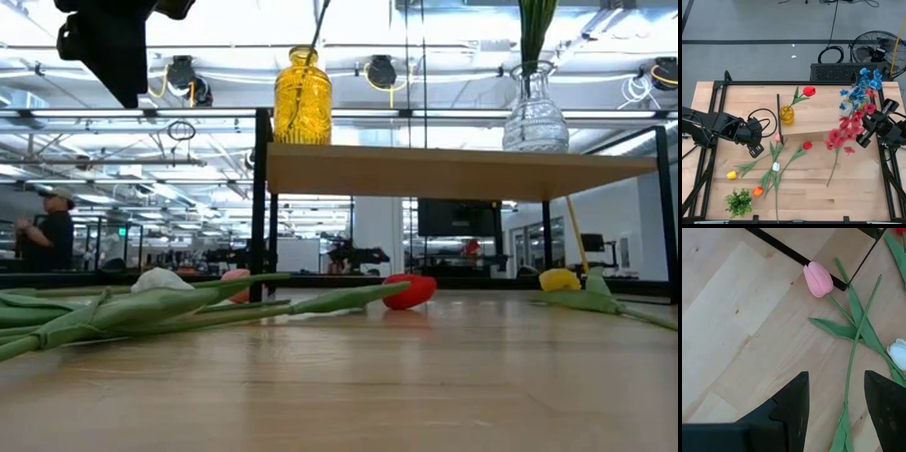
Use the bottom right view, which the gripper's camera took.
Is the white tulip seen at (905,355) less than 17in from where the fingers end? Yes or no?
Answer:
Yes
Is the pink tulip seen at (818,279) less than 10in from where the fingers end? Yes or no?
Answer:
Yes
